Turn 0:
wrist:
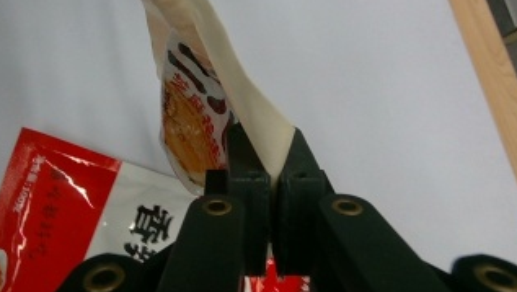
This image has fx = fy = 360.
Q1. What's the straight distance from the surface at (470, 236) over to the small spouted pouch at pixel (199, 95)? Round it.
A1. 31 cm

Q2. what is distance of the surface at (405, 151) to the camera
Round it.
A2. 33 cm

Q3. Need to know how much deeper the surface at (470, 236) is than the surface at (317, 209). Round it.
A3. 26 cm

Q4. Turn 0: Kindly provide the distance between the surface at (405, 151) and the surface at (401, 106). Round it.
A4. 4 cm

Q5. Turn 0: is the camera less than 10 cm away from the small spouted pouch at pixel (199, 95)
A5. no

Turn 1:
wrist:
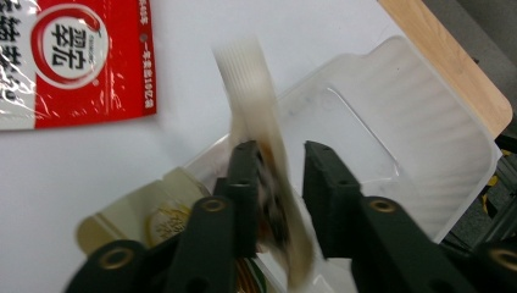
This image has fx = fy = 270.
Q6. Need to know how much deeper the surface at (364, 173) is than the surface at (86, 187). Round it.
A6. 5 cm

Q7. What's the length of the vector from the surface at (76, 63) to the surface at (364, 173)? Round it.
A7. 29 cm

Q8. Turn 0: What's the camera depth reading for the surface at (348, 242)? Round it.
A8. 6 cm

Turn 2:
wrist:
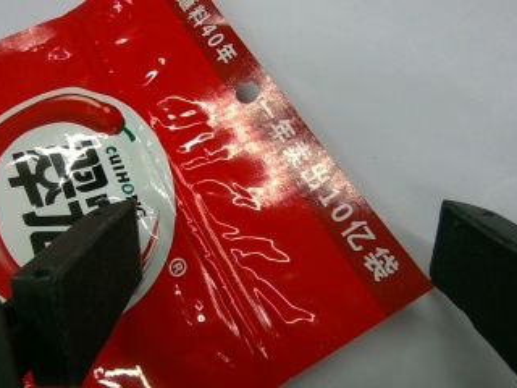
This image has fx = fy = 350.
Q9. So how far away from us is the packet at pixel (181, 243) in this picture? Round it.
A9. 10 cm

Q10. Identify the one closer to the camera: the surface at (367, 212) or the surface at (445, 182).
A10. the surface at (367, 212)

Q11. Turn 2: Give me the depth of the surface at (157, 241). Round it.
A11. 10 cm

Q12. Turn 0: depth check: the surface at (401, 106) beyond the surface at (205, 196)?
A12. yes

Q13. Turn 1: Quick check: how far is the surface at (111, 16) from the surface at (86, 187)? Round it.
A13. 16 cm

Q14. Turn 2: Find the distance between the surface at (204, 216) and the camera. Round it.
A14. 10 cm

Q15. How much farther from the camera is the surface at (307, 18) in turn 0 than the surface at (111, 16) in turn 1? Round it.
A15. 8 cm

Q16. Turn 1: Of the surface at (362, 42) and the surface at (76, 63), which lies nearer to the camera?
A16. the surface at (76, 63)

